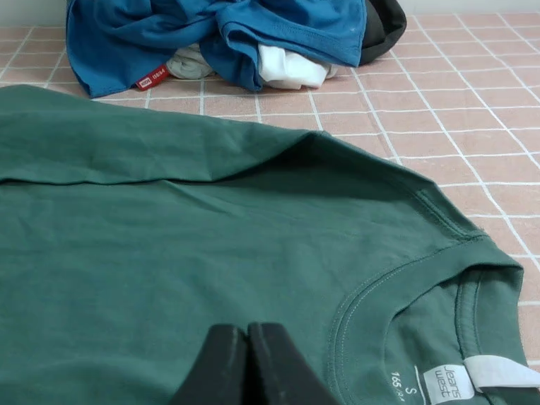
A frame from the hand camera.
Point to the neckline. (361, 307)
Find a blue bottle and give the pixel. The camera can't see the blue bottle from here.
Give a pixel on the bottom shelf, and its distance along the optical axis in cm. I can't see the bottom shelf here.
